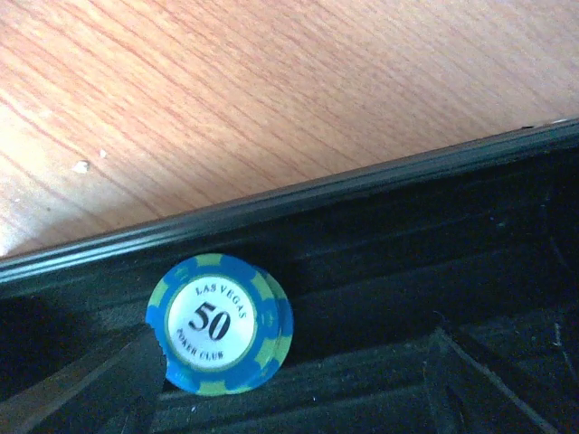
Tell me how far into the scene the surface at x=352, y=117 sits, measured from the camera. 4.6 inches or so.
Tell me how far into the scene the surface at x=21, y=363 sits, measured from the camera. 5.0 inches or so.
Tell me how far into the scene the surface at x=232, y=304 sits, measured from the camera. 4.0 inches or so.
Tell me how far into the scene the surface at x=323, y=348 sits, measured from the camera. 5.0 inches or so.
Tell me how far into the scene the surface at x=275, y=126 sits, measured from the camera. 4.6 inches or so.
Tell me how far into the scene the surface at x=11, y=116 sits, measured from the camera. 4.6 inches or so.
